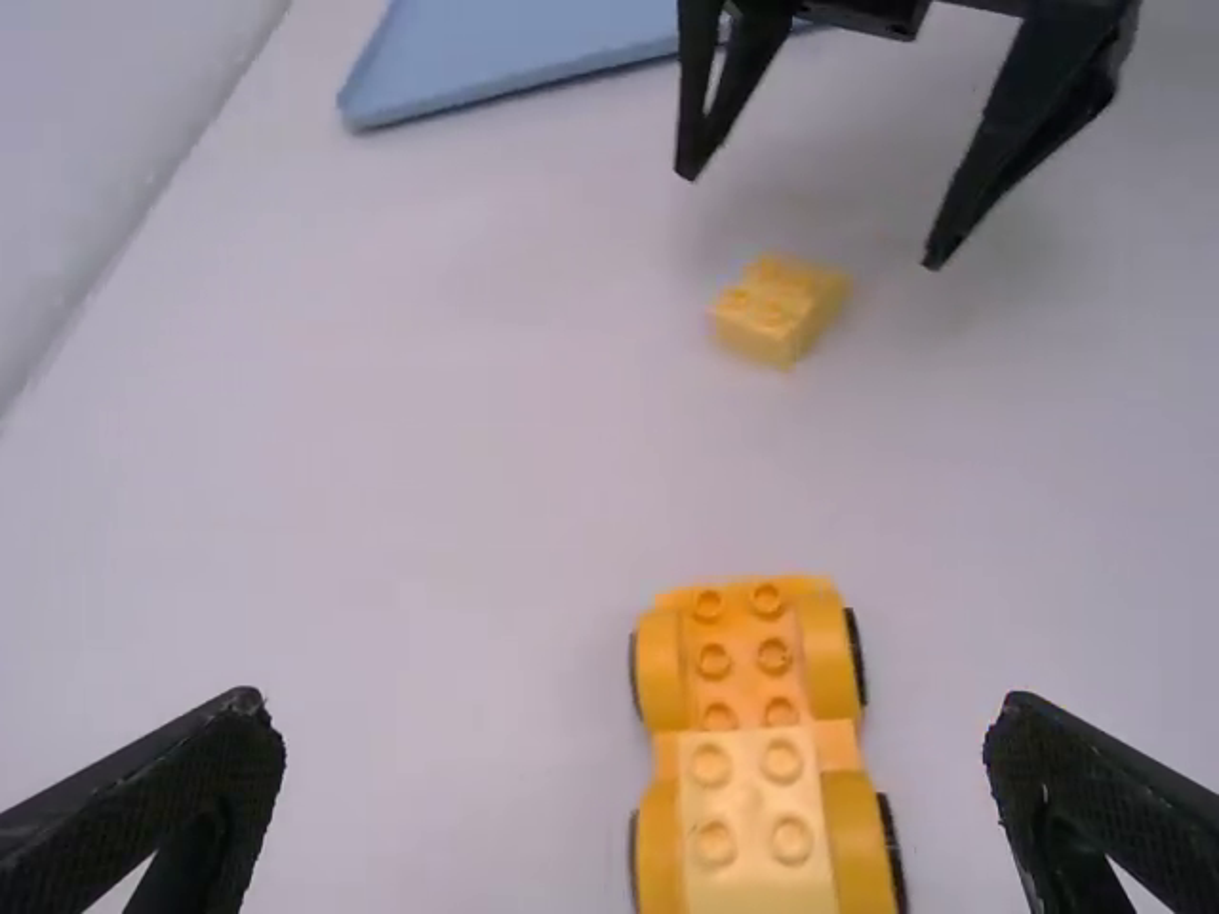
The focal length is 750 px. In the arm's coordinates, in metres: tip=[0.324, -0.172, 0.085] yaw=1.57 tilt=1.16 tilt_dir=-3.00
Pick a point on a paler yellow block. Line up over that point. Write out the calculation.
Paler yellow block: at (753, 829)
Where the gripper would land: (755, 860)
Gap right in the image ≈ 0.001 m
Gap up in the image ≈ 0.006 m
Image right, in the arm's axes = (cos(yaw), sin(yaw)) = (cos(1.57), sin(1.57)) = (0.001, 1.000)
Image up, in the arm's axes = (-sin(yaw), cos(yaw)) = (-1.000, 0.001)
Move = gap right · image right + gap up · image up = 0.001 · (0.001, 1.000) + 0.006 · (-1.000, 0.001) = (-0.006, 0.001) m
Target = tip + move = (0.324, -0.172) + (-0.006, 0.001) = (0.318, -0.171) m
Distance to move = √((-0.006)² + 0.001²) = 0.006 m
Lined up before the move (within 0.02 m)? 0.006 < 0.02, so yes
